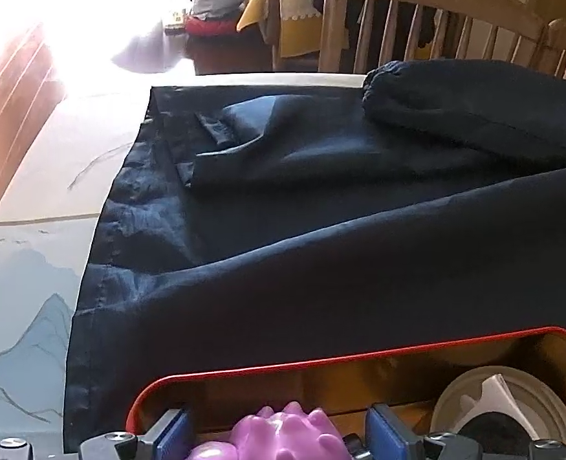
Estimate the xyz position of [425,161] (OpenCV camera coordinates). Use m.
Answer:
(0.105, -0.052, 0.347)

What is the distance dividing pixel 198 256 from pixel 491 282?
0.171 m

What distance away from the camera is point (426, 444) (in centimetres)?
10.1

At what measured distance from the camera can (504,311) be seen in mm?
256

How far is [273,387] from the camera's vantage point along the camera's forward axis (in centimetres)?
16.6

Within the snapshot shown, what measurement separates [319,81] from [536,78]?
212mm

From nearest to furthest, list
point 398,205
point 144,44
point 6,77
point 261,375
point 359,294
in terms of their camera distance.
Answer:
point 261,375, point 359,294, point 398,205, point 6,77, point 144,44

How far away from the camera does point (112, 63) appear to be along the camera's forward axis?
2.192 m

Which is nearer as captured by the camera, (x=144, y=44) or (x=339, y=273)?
(x=339, y=273)

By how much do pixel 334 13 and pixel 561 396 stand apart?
81.5cm

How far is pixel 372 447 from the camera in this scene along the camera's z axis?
0.403 ft

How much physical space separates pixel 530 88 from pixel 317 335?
33.1cm

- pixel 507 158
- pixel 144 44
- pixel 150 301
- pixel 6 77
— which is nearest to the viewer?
pixel 150 301

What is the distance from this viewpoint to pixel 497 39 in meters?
0.976

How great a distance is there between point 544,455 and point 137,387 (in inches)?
6.73

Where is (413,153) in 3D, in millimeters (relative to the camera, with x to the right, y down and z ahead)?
(97, -59, 354)

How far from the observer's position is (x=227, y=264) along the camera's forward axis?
229mm

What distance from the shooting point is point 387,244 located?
24.5cm

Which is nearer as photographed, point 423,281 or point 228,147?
point 423,281

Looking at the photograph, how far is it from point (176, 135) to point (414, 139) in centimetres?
18.1

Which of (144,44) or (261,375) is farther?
(144,44)

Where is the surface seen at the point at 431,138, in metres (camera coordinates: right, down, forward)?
(0.116, -0.074, 0.366)

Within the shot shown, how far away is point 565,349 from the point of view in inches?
7.01
